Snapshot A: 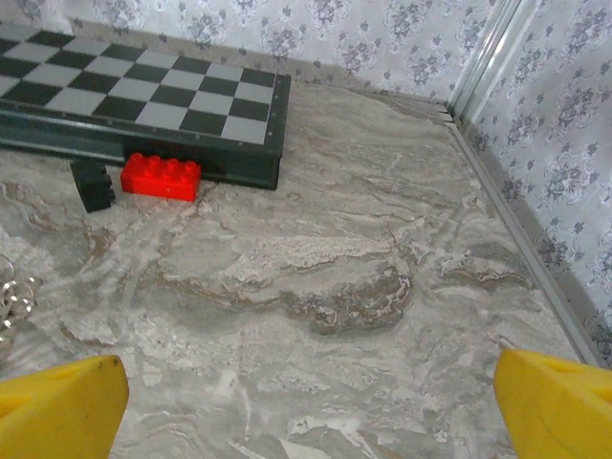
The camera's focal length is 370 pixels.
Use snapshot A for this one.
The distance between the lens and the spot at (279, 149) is 14.0 inches.
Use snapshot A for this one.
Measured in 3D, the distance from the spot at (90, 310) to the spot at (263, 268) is 5.0 inches.
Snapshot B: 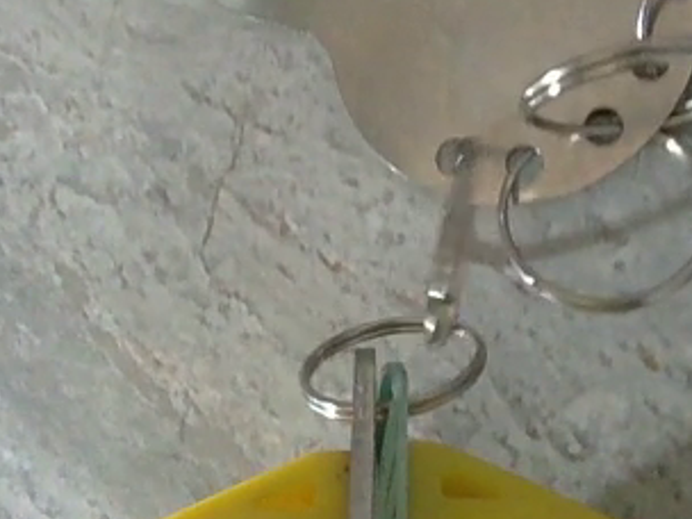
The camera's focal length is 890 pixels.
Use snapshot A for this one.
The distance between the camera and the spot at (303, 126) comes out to 18.5 inches.
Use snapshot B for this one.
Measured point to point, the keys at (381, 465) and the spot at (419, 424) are 1.1 inches apart.
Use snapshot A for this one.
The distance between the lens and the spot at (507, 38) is 21.3 inches.
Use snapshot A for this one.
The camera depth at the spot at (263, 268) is 12.1 inches.
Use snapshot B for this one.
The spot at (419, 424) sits 4.3 inches from the camera.
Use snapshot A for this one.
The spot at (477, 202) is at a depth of 16.9 inches.
